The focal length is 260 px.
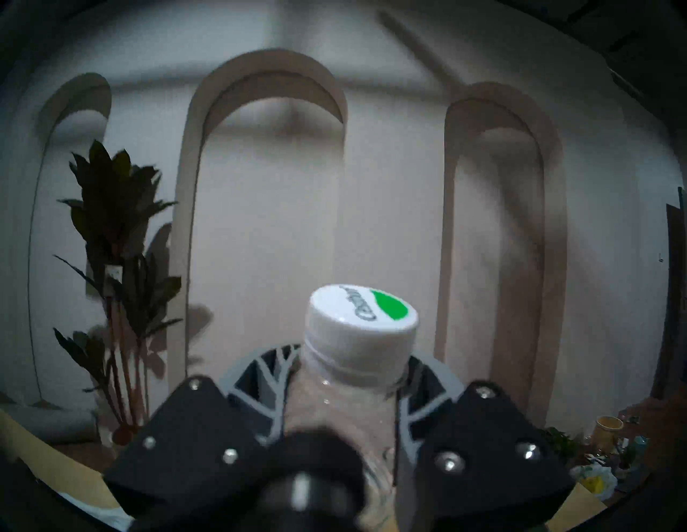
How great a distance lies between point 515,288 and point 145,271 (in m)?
1.99

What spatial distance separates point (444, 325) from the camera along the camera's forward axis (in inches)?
57.33

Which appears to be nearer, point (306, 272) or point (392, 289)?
point (392, 289)

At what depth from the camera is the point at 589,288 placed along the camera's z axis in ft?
4.34

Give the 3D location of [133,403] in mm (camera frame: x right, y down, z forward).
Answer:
(-1002, 671, 1082)

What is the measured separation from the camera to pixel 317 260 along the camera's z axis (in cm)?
140.8

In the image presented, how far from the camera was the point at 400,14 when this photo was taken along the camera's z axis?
126.2 centimetres

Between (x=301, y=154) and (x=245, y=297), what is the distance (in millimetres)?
838

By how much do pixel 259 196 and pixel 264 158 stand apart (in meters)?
0.22

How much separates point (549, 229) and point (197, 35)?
92.45 inches

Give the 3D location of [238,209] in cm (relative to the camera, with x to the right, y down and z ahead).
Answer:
(-54.8, -30.2, 138.6)

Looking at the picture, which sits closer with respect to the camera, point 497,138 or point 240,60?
point 240,60

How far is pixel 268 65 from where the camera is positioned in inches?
52.00

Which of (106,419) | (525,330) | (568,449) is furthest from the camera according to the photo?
(525,330)

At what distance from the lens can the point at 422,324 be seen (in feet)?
4.11

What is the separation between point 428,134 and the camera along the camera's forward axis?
4.139 ft

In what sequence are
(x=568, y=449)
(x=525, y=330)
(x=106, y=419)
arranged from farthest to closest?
(x=525, y=330) > (x=106, y=419) > (x=568, y=449)

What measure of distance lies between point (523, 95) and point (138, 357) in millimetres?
2525

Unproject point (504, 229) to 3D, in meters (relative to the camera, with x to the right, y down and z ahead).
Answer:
(0.985, -0.216, 1.487)

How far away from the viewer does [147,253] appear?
3.793ft

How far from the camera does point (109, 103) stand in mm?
1311

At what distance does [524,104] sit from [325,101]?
122.9 centimetres

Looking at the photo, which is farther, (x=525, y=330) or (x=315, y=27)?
(x=525, y=330)
